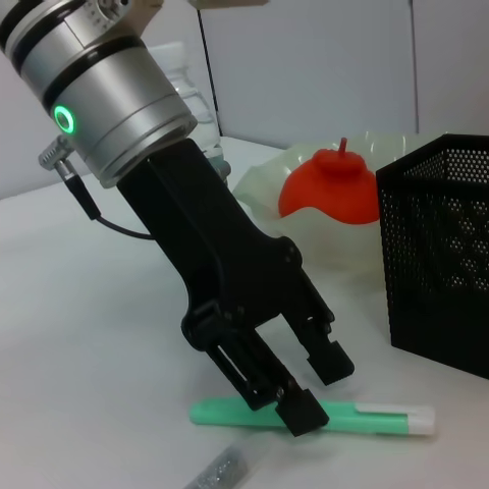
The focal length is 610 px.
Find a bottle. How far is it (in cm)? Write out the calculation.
Pixel: (171, 58)
Endpoints: (165, 45), (227, 176)
Size in the image = √((227 − 165)² + (176 − 45)²) = 145 px
Physical size ≈ 11.1 cm
Depth = focal length × physical size / size in the image = 610 × 11.1 / 145 = 46.7 cm
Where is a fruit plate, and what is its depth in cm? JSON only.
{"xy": [327, 241], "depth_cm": 44.9}
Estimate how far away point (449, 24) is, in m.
0.547
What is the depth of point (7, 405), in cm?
38.3
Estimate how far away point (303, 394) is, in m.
0.279
